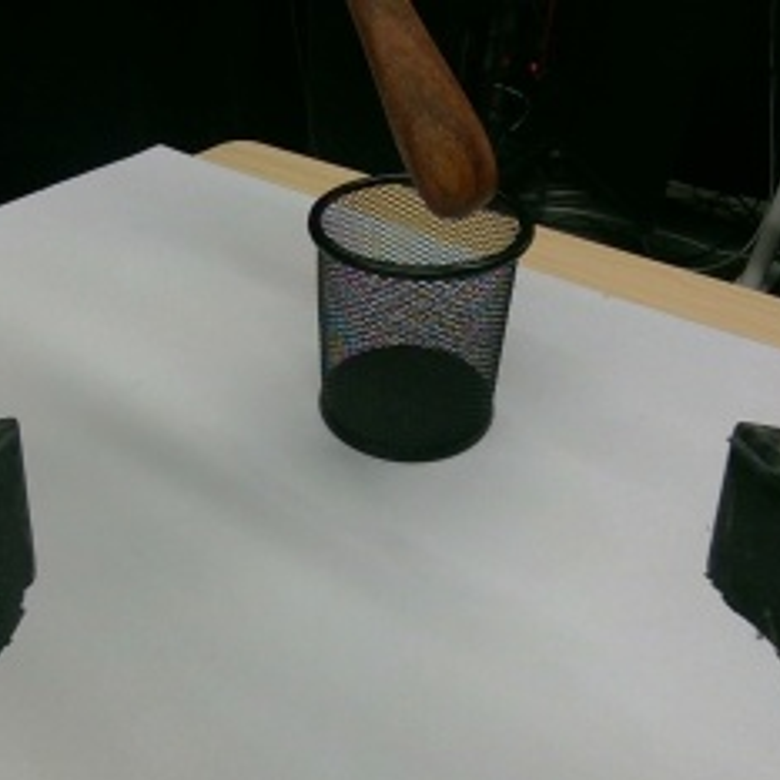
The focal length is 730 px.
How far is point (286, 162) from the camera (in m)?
0.646
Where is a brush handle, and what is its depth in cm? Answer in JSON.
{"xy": [440, 138], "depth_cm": 22.4}
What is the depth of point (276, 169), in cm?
63.1
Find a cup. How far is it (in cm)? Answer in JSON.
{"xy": [406, 339], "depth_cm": 28.3}
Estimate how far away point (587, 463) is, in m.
0.319
